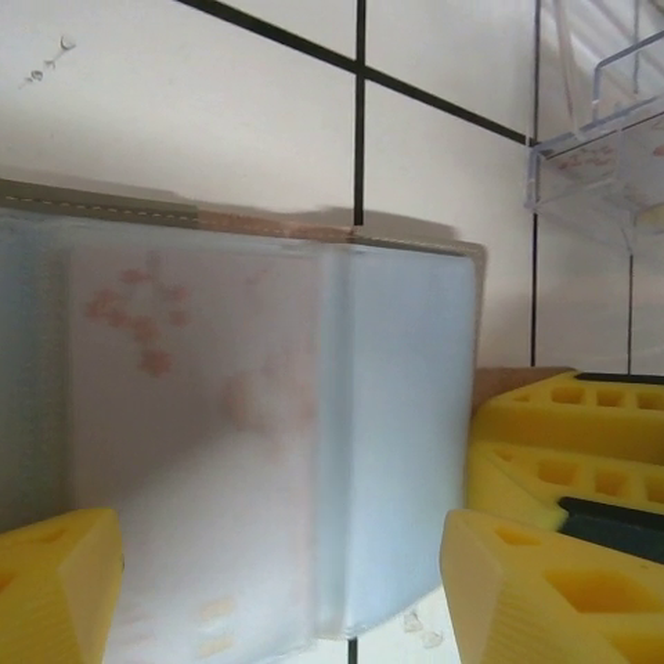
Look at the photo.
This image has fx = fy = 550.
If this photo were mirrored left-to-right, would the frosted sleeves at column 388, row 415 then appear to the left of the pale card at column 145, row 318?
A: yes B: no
A
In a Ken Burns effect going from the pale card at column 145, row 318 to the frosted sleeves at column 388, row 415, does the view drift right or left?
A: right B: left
A
